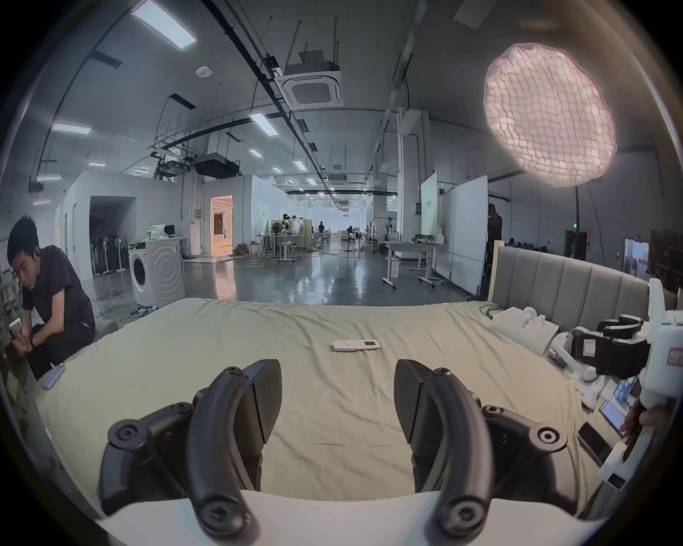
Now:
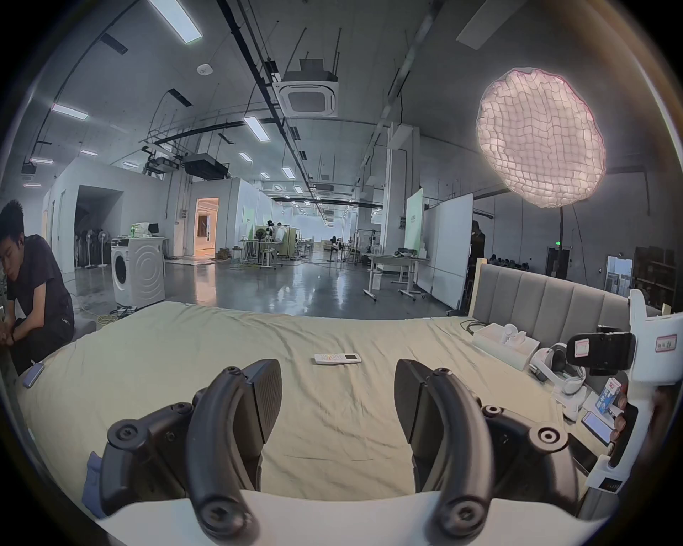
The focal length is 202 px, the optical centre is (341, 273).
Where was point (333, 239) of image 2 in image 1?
[350, 229]
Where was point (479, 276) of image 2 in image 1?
[497, 260]
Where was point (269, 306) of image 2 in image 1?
[289, 298]
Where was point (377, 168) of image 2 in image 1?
[389, 155]
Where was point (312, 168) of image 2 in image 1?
[324, 159]
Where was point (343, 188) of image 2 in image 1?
[356, 177]
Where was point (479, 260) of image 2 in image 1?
[496, 243]
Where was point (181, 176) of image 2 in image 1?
[192, 177]
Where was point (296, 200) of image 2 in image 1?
[310, 192]
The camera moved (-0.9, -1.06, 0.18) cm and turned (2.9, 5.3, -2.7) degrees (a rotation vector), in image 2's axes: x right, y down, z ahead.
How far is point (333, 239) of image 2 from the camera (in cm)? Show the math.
Same point in image 1: (350, 229)
Lens distortion: small
Without the rotation = (350, 229) rotated by (-2.9, -5.3, 2.7) degrees = (333, 240)
Parallax in y = 240 − 239 = 1 px, too small to triangulate
Depth by eye ≈ 691.0 cm
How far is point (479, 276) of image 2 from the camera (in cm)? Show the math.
Same point in image 1: (497, 260)
Lens distortion: too large to triangulate
Depth by eye ≈ 108.6 cm
